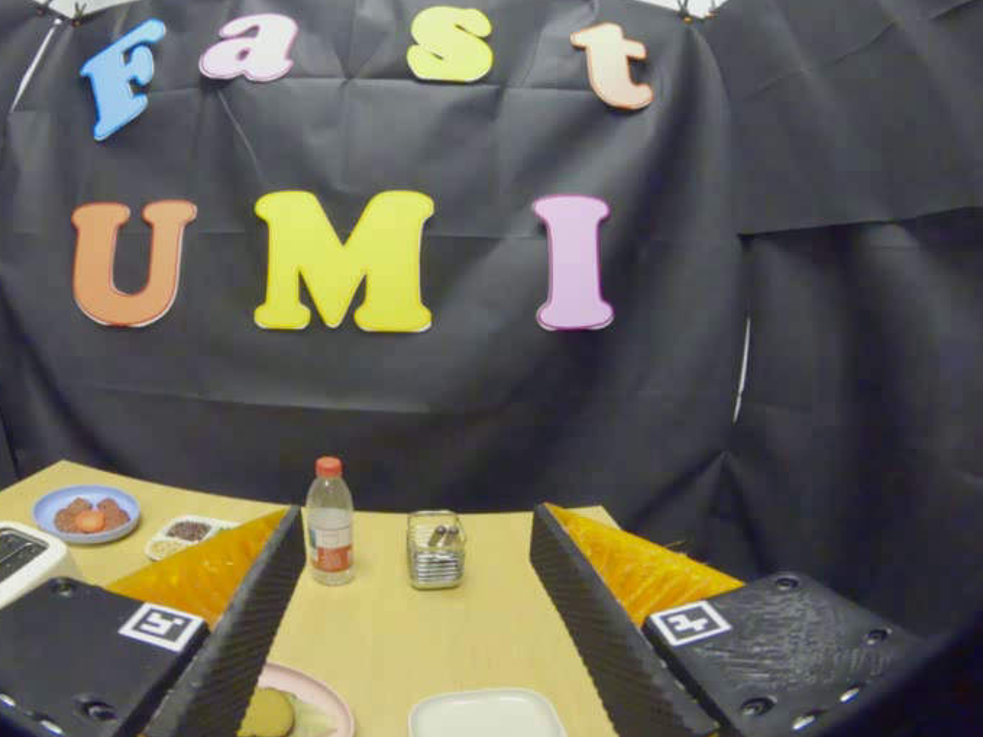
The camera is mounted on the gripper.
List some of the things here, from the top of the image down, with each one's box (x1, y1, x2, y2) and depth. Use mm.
1. yellow letter: [407, 6, 494, 83], 934 mm
2. blue letter: [81, 19, 165, 142], 841 mm
3. orange letter: [572, 23, 653, 110], 937 mm
4. yellow letter: [255, 191, 434, 333], 932 mm
5. orange letter: [72, 200, 197, 327], 850 mm
6. plastic bottle: [304, 456, 355, 585], 520 mm
7. metal wire basket: [407, 510, 468, 591], 562 mm

